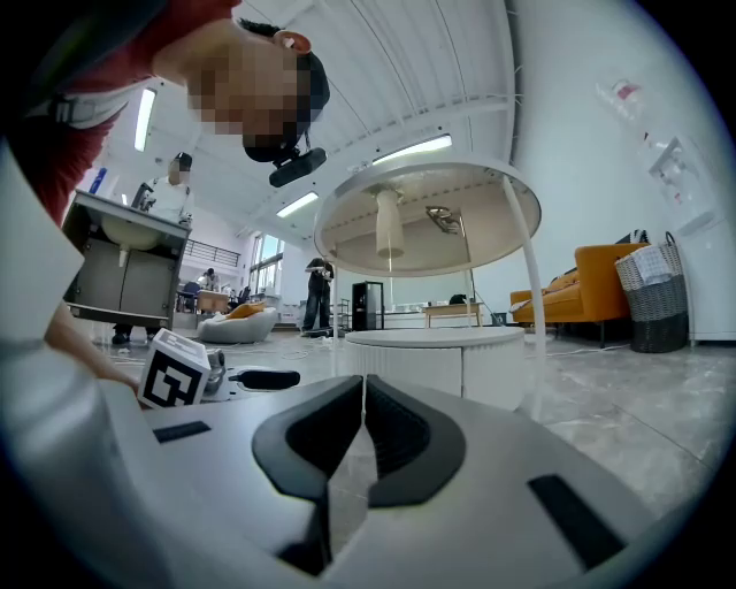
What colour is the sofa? The sofa is orange.
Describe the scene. A fisheye view from a gripper near the floor shows a large, bright room with a round white table on thin legs ahead. A person in a red top leans in from the left, and other people stand or sit further back. There is also a sink cabinet on the left, and a sofa and a woven basket on the right.
In this image, which is closer: the point at 526,283 or the point at 409,192? Answer in a sentence. The point at 409,192 is nearer.
Okay, the point at 320,221 versus the point at 345,144: which one's closer to the camera? Tell me briefly. The point at 320,221, by the look of it.
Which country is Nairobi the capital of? Nairobi is the capital of Kenya.
what is distance of the table at 432,344 to the camera
A rough figure will do. Answer in a sentence. I'd estimate 0.2 meters.
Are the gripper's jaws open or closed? The gripper's jaws are nearly closed, with their tips almost touching.
